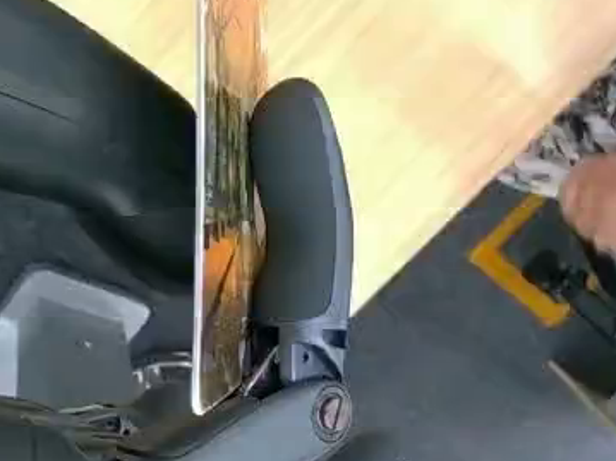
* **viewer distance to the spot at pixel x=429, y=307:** 2.00m.
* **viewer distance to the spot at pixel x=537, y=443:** 2.84m.
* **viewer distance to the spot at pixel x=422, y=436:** 2.40m.
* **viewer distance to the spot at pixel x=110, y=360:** 1.32m.
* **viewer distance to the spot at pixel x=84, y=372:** 1.26m.
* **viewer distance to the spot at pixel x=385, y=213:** 0.57m.
